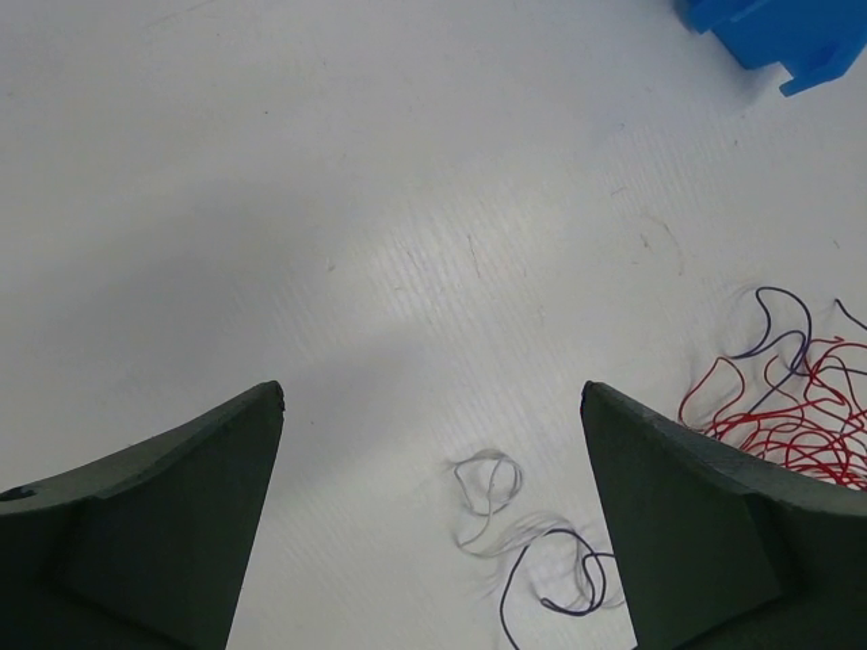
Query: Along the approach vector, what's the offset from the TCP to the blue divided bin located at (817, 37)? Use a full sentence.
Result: Only counting the approach direction, the blue divided bin is forward of the fingertip plane by 20.4 cm.
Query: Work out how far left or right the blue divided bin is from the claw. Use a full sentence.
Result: In the left-right direction, the blue divided bin is displaced from the claw by 19.4 cm to the right.
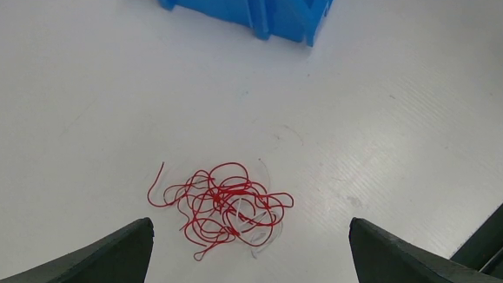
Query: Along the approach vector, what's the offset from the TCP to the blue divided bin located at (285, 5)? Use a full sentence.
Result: Only counting the approach direction, the blue divided bin is forward of the fingertip plane by 27.8 cm.
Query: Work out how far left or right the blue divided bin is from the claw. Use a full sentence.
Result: In the left-right direction, the blue divided bin is displaced from the claw by 3.3 cm to the right.
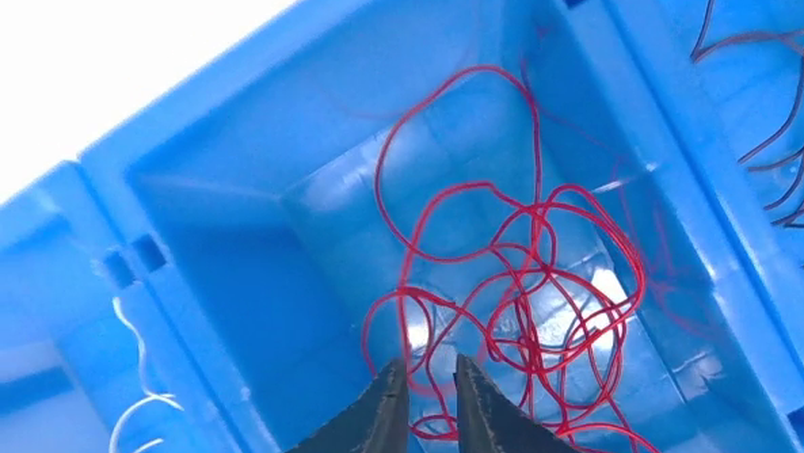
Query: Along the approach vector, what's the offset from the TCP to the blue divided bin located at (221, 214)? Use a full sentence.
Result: Only counting the approach direction, the blue divided bin located at (221, 214) is forward of the fingertip plane by 7.2 cm.
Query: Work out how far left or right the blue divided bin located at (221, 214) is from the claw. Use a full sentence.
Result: In the left-right direction, the blue divided bin located at (221, 214) is displaced from the claw by 8.0 cm to the left.
